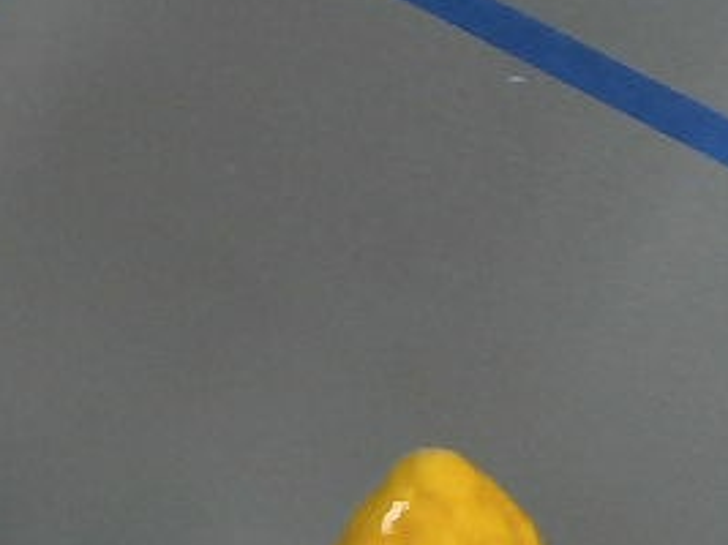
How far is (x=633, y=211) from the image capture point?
301 mm

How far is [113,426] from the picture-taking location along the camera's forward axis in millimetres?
324

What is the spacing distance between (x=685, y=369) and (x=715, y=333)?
0.036ft

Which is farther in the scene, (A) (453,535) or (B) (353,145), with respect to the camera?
(B) (353,145)

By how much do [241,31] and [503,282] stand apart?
3.50 inches

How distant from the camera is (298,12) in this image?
0.306 metres

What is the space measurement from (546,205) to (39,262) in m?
0.129

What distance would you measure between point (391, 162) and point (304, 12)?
42 millimetres

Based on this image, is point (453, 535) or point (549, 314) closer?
point (453, 535)

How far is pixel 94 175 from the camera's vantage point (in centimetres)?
31.7

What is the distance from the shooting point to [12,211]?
12.61 inches

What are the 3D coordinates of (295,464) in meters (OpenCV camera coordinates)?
(-0.017, 0.048, 0.319)

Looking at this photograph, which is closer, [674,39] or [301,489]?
[674,39]

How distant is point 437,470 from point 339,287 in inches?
6.27

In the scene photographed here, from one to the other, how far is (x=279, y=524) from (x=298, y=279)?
63mm

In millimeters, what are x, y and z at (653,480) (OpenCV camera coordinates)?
(70, 50, 308)

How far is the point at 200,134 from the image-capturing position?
0.312m

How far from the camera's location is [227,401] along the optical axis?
319mm

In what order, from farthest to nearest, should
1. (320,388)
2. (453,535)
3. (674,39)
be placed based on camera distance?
(320,388)
(674,39)
(453,535)

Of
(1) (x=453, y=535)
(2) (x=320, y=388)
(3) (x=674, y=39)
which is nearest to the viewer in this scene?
(1) (x=453, y=535)

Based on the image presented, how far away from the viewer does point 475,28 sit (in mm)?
301

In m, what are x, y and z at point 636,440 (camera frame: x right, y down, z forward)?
(0.066, 0.040, 0.307)

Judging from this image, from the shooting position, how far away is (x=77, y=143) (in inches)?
12.45
